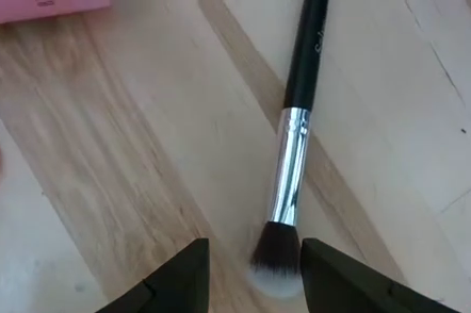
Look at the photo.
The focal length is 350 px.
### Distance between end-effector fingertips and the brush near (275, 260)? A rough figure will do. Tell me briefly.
It's 3 cm.

